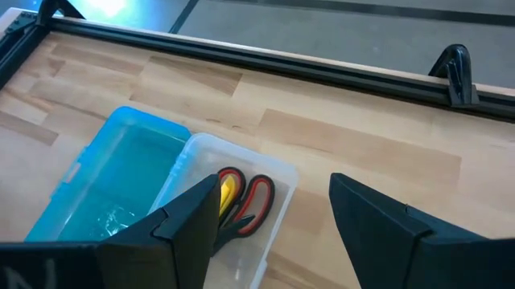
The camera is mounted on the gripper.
How far is the yellow pencil near 228,191 from the end of the gripper fingers? [mm]
Answer: 181 mm
I'm teleoperating. How do I nudge the gripper in its own frame to get to the red-handled scissors near 245,200? [mm]
Answer: 23 mm to the left, 101 mm down, 149 mm forward
